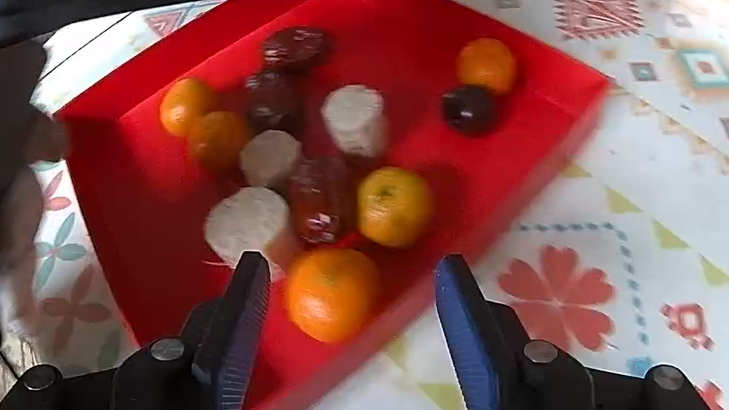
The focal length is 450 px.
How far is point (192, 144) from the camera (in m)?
0.220
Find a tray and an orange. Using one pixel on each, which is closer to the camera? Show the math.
Tray: at (532, 111), depth ≈ 22.5 cm
Orange: at (332, 294), depth ≈ 14.9 cm
Compare the depths: 14.9 < 22.5
Answer: orange
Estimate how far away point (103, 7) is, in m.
0.074
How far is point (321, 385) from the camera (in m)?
0.140
